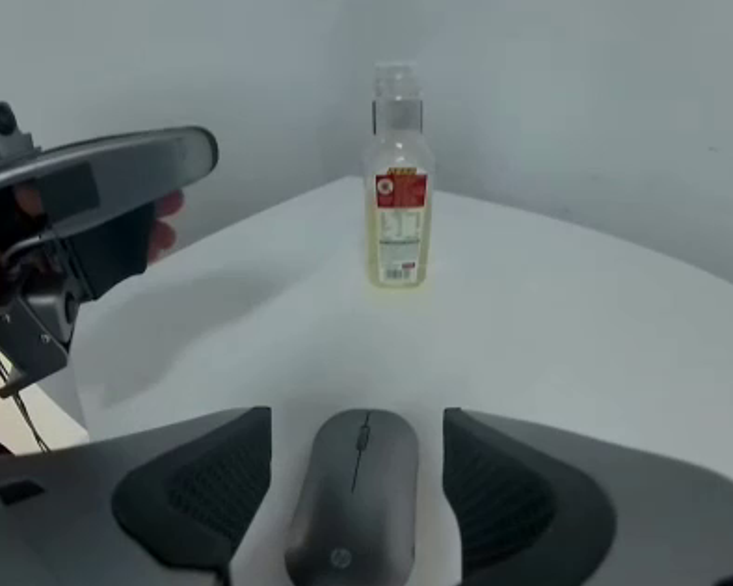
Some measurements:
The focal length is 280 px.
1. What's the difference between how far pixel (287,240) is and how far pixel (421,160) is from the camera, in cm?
18.4
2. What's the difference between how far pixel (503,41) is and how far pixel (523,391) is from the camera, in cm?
22.1
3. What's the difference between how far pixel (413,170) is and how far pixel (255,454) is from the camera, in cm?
13.4
